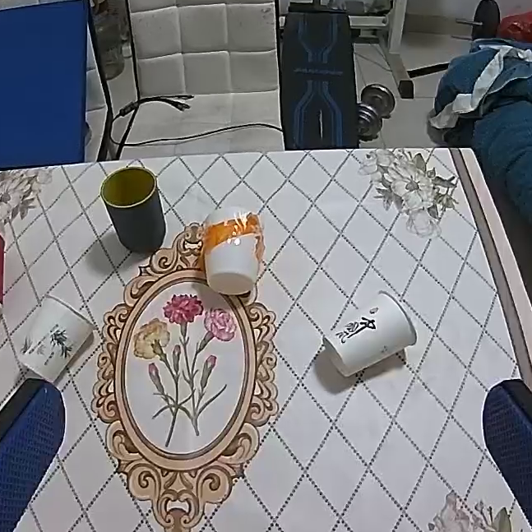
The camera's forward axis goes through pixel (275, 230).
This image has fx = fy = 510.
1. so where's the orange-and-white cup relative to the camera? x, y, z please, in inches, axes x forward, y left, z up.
(24.0, 1.9, -0.6)
